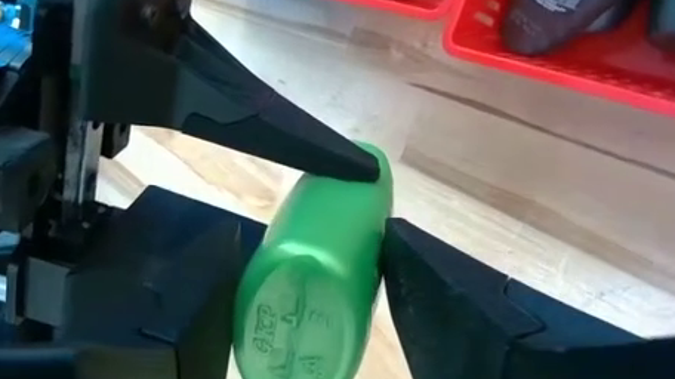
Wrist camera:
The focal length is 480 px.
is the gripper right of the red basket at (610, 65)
No.
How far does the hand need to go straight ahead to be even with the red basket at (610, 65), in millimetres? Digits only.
114
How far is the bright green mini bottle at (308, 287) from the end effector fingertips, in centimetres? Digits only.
2.1
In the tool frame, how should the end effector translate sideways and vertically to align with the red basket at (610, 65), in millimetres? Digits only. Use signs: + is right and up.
[135, 24]
